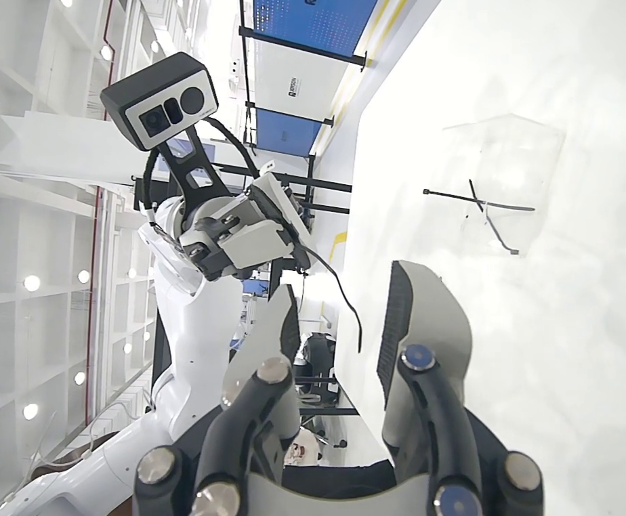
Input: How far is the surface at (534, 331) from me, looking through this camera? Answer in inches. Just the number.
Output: 8.1
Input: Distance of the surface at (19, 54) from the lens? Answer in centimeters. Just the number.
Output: 283.8
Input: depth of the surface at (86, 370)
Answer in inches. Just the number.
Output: 170.6
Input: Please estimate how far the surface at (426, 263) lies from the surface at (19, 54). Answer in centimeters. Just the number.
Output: 395.9
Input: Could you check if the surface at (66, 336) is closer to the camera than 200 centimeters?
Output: no
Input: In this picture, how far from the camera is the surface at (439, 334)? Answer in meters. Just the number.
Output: 0.087
